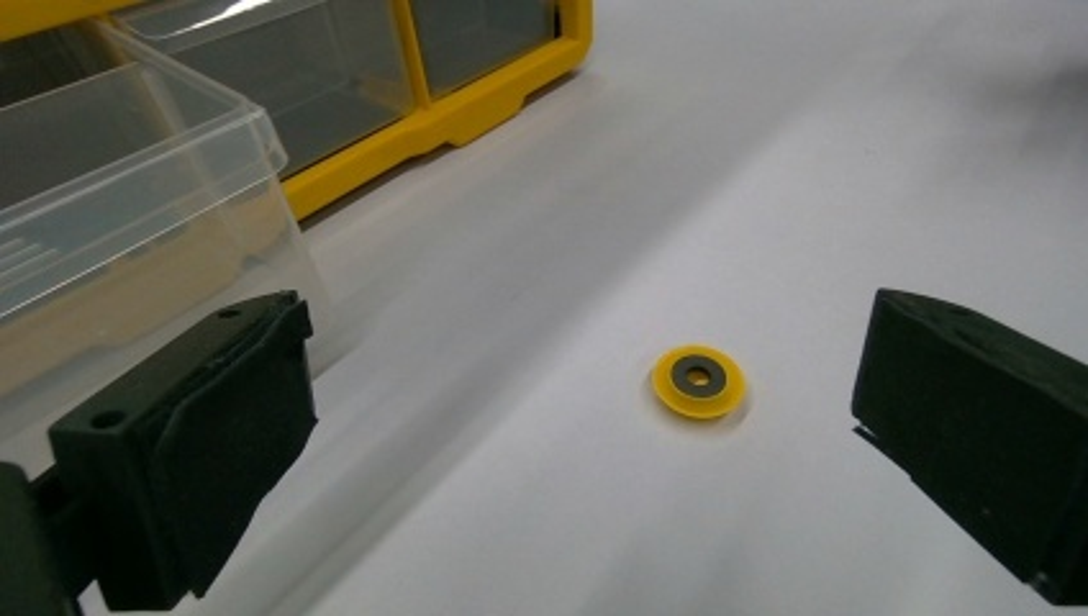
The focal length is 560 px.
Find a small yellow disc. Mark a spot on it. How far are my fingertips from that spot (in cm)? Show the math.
Where the fingertips would meet: pixel (591, 345), depth: about 11.4 cm
Small yellow disc: pixel (701, 386), depth: about 18.4 cm
Forward = object depth - fingertip depth = 18.4 - 11.4 = 7.0 cm
Right of the fingertips: about 4.2 cm
Down from the fingertips: about 1.8 cm
Straight-line distance = sqrt(forward^2 + right^2 + down^2) = sqrt(7.0^2 + 4.2^2 + 1.8^2) = 8.4 cm
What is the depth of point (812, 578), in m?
0.145
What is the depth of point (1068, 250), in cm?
22.9
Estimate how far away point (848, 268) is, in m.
0.229
